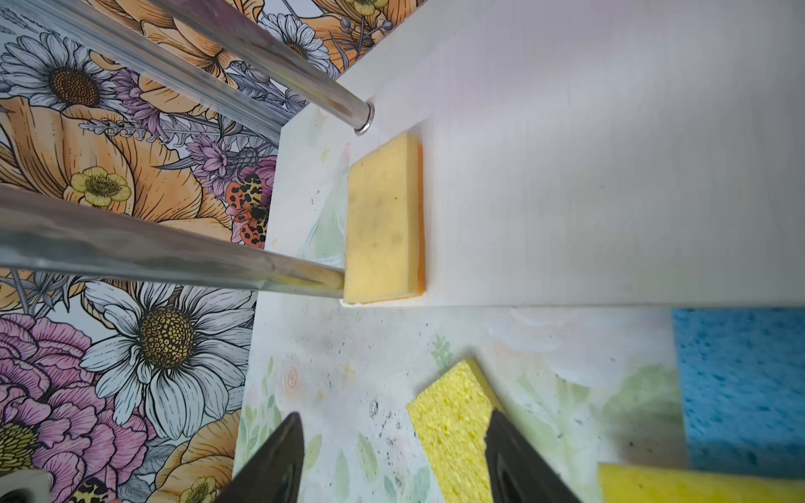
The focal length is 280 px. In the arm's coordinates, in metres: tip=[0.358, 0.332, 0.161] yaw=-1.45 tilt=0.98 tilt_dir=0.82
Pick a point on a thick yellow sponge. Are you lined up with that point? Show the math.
Thick yellow sponge: at (384, 257)
Spot straight below the gripper: (543, 377)
Offset right in the image ≈ -0.072 m
Offset up in the image ≈ 0.077 m
Image right, in the arm's axes = (cos(yaw), sin(yaw)) = (cos(-1.45), sin(-1.45)) = (0.121, -0.993)
Image up, in the arm's axes = (-sin(yaw), cos(yaw)) = (0.993, 0.121)
Move = offset right · image right + offset up · image up = -0.072 · (0.121, -0.993) + 0.077 · (0.993, 0.121) = (0.068, 0.081) m
New position = tip + move = (0.358, 0.332) + (0.068, 0.081) = (0.426, 0.413) m
Length of the move = √(0.068² + 0.081²) = 0.106 m
Lined up (within 0.02 m)? 0.106 ≥ 0.02, so no
